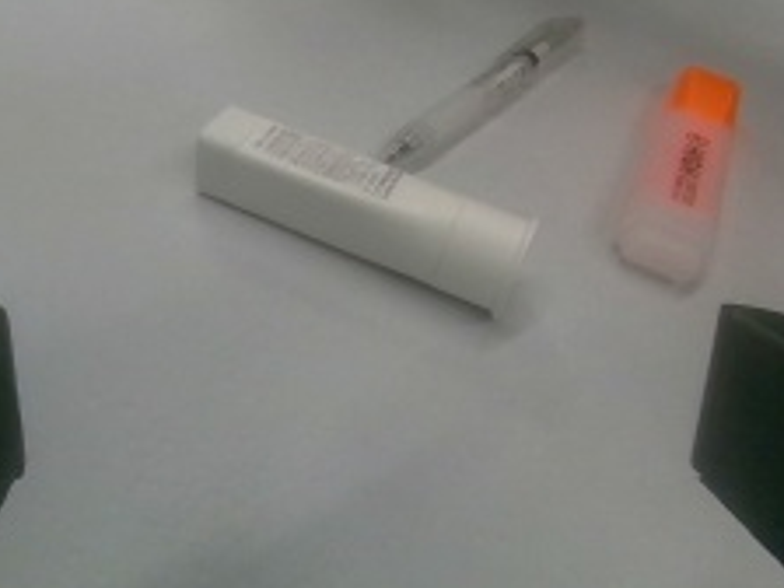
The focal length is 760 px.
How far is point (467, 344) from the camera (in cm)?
18.7
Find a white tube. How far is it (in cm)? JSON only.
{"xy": [292, 176], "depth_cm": 19.3}
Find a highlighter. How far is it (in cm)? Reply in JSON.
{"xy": [673, 211], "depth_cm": 21.4}
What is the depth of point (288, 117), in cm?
24.5
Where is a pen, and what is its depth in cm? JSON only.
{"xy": [435, 131], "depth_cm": 24.5}
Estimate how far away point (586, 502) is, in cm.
16.1
